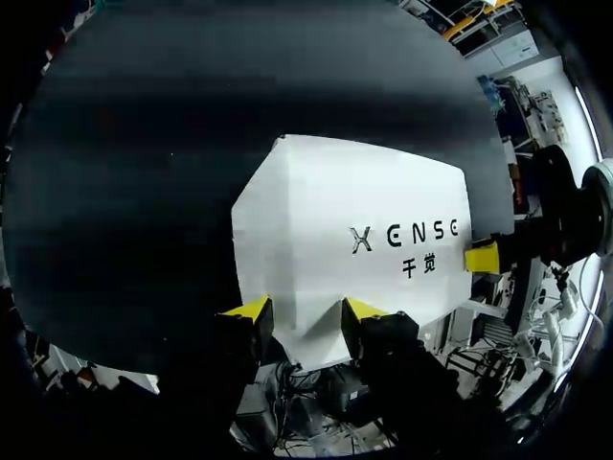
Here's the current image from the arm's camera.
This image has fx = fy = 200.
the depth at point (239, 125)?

138 millimetres.

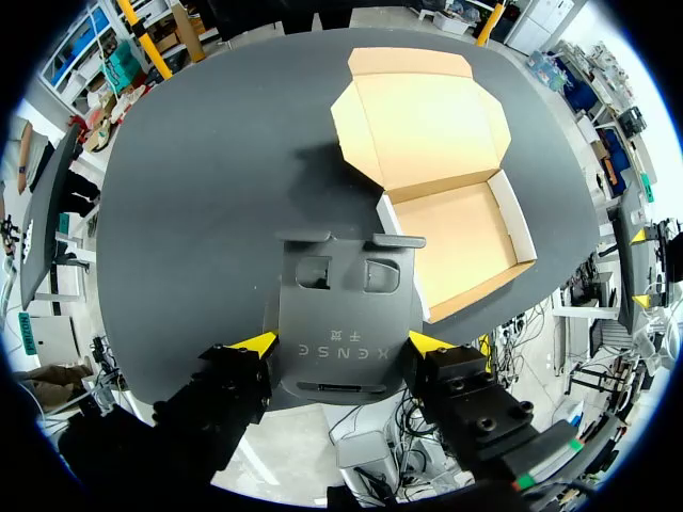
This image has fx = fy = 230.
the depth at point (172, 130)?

274 millimetres.

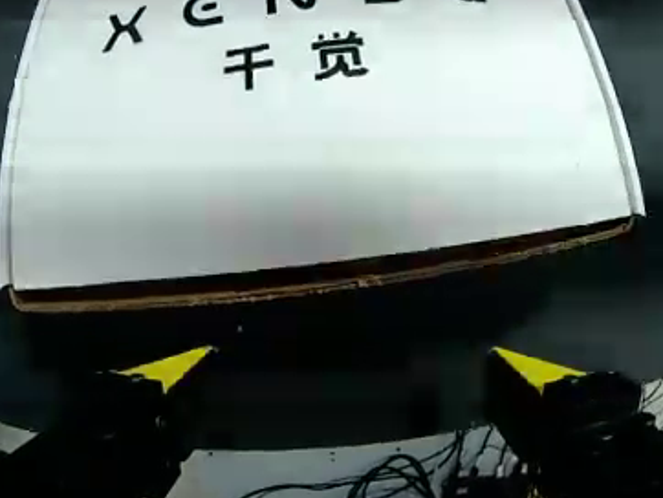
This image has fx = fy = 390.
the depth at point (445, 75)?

90 millimetres.

